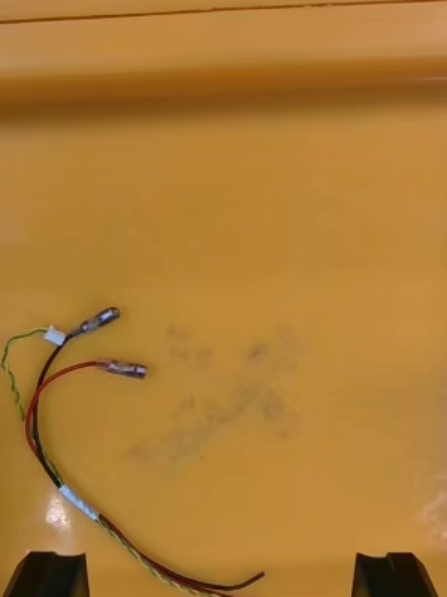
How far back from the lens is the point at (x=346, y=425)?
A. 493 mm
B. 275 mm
B
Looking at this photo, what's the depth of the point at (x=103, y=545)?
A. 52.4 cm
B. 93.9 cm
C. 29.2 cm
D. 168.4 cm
C
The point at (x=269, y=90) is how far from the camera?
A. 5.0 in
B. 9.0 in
B
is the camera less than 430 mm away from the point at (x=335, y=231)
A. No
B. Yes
B
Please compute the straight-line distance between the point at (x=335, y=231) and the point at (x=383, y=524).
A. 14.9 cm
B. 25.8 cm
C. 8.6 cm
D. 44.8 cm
A
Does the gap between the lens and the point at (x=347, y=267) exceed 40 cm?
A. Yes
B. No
B
